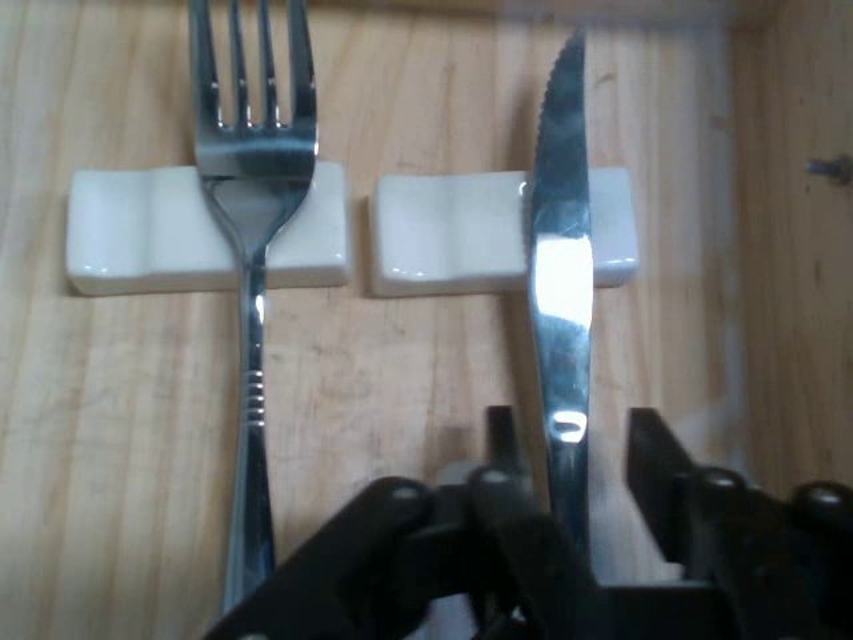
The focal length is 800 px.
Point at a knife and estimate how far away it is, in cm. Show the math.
Location: (557, 214)
Endpoints: (529, 295), (591, 293)
Apparent span = sqrt((591 - 529)**2 + (295 - 293)**2) = 62 px
Physical span ~ 1.8 cm
Distance = focal length * physical span / apparent span = 800 * 1.8 / 62 = 23.2 cm
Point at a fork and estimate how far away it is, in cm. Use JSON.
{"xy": [256, 167], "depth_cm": 22.0}
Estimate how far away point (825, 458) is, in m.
0.210
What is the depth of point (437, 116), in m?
0.254
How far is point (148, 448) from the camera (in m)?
0.222
